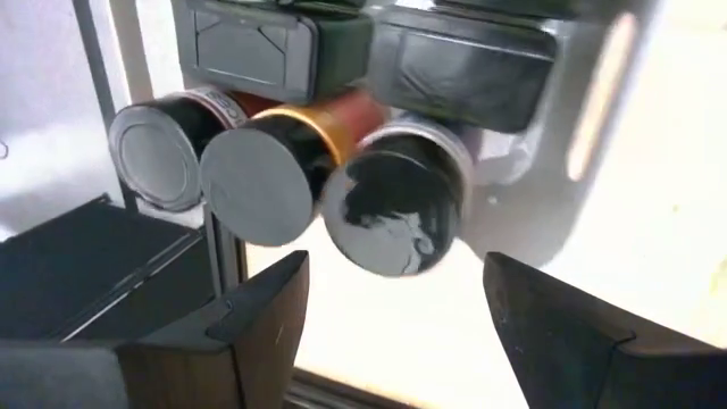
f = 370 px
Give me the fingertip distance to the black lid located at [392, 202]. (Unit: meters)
0.021
